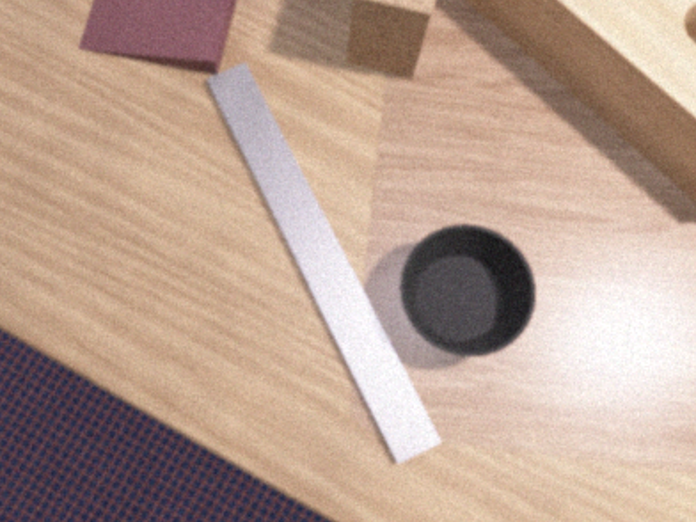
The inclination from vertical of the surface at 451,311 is 90°.
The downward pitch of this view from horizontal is 74°.
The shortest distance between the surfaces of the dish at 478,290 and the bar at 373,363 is 0.7 inches.
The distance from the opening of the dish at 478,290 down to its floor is 0.9 inches.
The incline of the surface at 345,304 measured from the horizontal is 0°.
